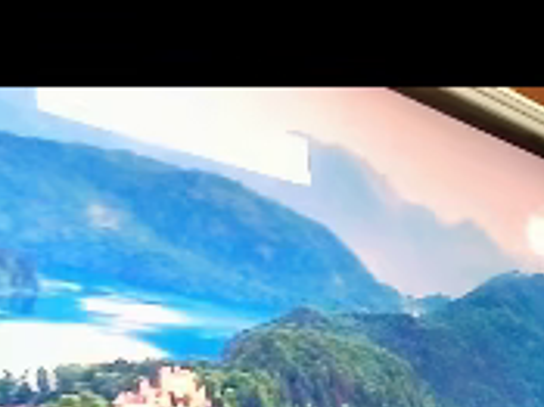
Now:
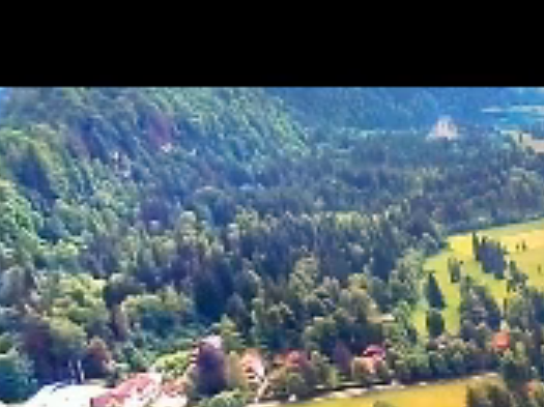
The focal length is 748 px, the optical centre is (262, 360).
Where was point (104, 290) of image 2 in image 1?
out of view
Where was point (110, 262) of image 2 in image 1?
out of view
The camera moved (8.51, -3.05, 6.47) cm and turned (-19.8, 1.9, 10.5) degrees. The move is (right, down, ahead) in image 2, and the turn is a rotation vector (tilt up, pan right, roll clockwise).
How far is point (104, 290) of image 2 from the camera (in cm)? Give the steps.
In image 1: out of view, so can't triangulate
Depth by eye: about 35.8 cm
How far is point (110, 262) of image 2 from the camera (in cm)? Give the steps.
In image 1: out of view, so can't triangulate
Depth by eye: about 37.1 cm
